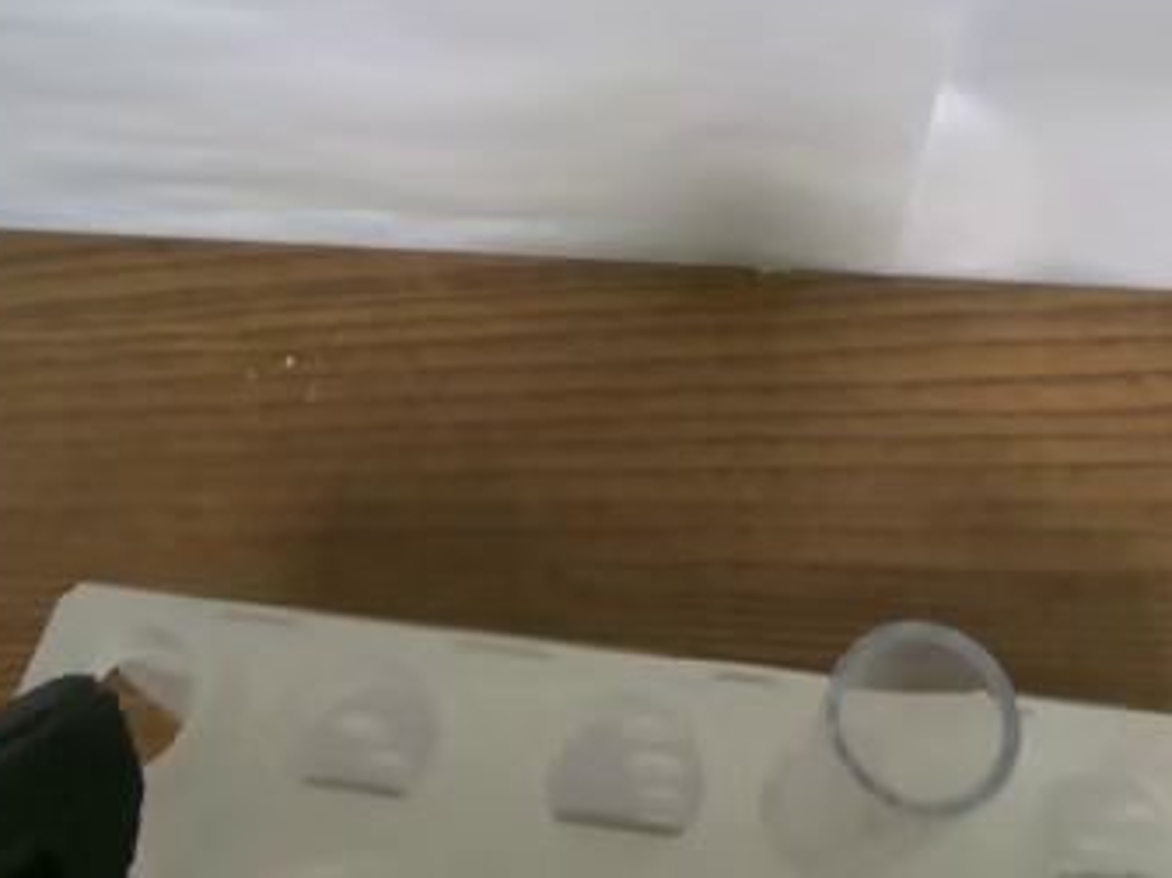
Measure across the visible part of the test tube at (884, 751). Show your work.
Real span ≈ 2.0 cm
Edge pixels: (826, 693), (952, 819)
Apparent span = √((952 - 826)² + (819 - 693)²) = 178 px
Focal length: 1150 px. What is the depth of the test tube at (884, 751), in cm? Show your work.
Depth = focal length × real span / apparent span = 1150 × 2.0 / 178 = 12.9 cm
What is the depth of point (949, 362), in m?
0.28
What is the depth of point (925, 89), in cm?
24.4
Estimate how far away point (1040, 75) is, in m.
0.24
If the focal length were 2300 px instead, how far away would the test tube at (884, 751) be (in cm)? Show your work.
Depth = focal length × real span / apparent span = 2300 × 2.0 / 178 = 25.8 cm
